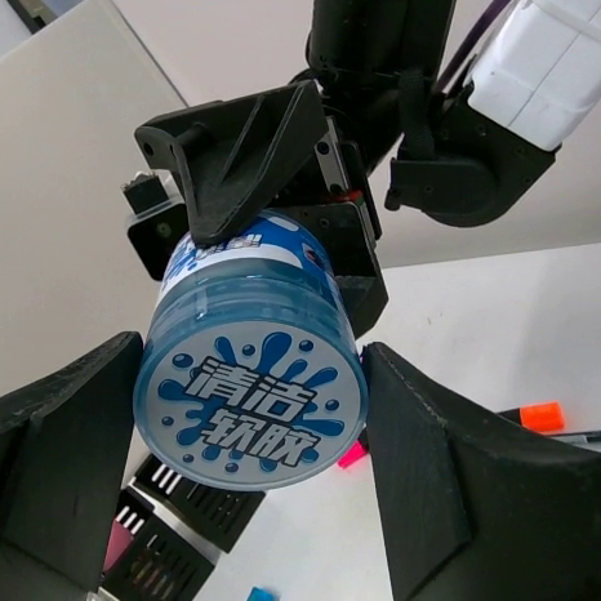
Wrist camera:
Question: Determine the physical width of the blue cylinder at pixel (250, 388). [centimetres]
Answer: Approximately 5.9 centimetres.

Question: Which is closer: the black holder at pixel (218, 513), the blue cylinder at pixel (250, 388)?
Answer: The blue cylinder.

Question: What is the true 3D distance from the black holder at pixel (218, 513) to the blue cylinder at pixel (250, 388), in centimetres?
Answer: Approximately 45.1 centimetres.

